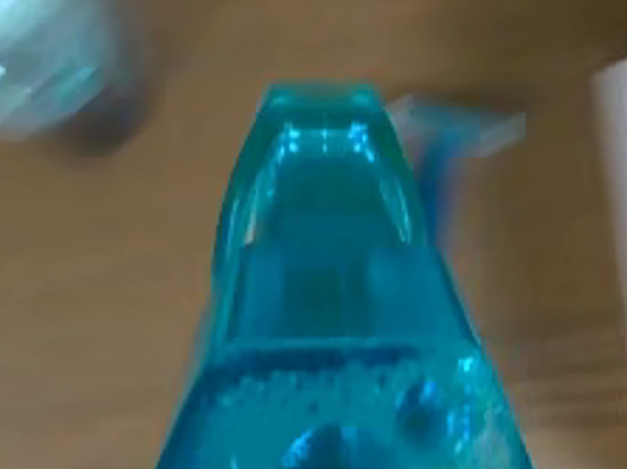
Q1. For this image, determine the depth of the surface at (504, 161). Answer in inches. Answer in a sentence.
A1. The camera is separated from the surface at (504, 161) by 13.5 inches.

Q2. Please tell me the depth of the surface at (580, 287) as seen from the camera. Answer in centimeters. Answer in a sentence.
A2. From the viewpoint of this photo, the surface at (580, 287) is 34.4 centimeters away.

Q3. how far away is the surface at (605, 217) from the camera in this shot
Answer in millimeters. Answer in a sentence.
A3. In camera coordinates, the surface at (605, 217) has a depth of 344 millimeters.

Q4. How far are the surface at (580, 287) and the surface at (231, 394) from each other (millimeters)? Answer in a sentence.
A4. The segment joining the surface at (580, 287) and the surface at (231, 394) has a length of 292 millimeters.

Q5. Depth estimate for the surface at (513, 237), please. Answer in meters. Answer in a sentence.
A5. Along the camera's viewing axis, the surface at (513, 237) is 0.343 meters out.

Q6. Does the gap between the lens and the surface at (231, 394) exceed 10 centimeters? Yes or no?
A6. No.

